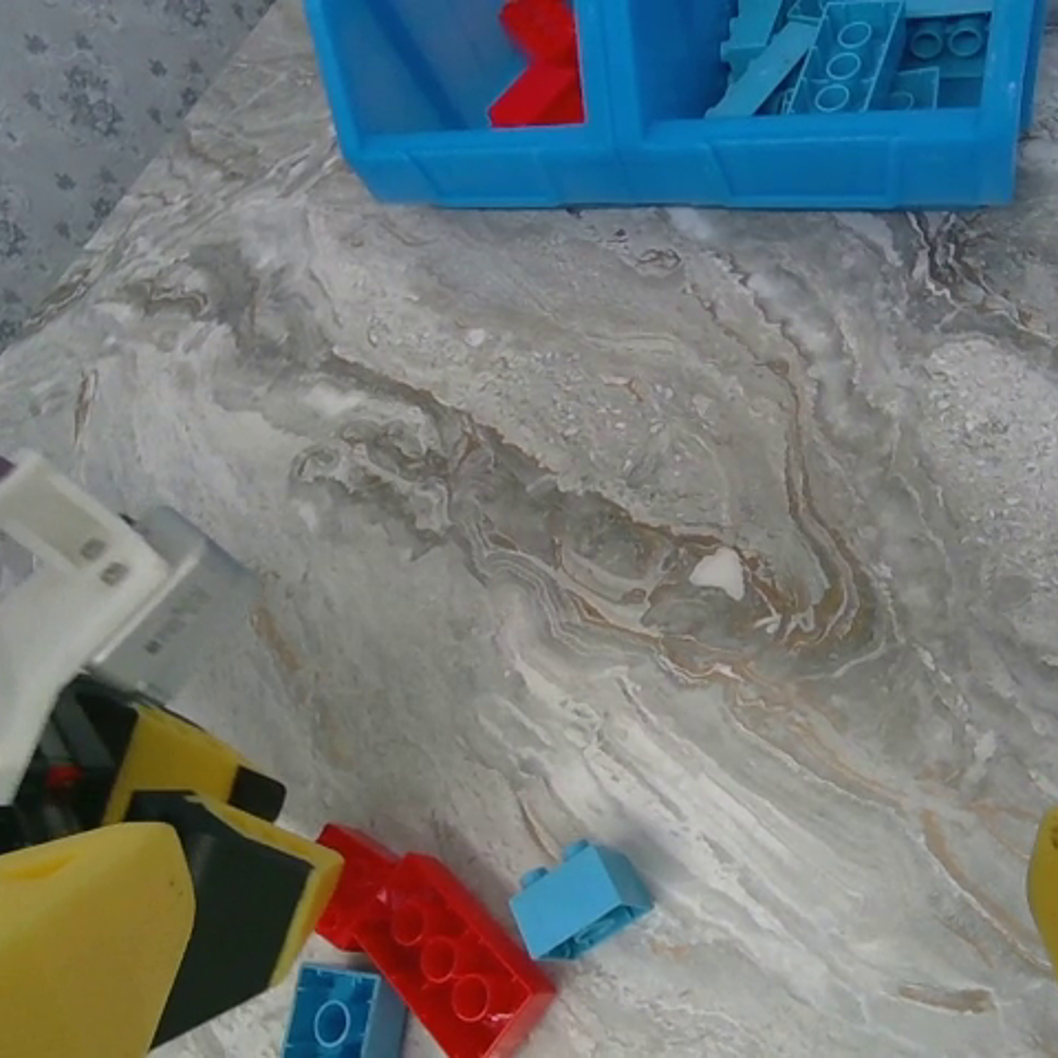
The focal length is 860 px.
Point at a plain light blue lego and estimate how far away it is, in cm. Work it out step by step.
Pixel: (569, 904)
Edges: (521, 934), (631, 866)
Size in the image = √((631 − 521)² + (934 − 866)²) = 129 px
Actual size ≈ 3.9 cm
Distance from the camera = focal length × actual size / size in the image = 860 × 3.9 / 129 = 26.0 cm
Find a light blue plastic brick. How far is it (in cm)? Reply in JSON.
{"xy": [761, 78], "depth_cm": 37.2}
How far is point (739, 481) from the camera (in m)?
0.33
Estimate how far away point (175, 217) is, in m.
0.56
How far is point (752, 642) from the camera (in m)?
0.30
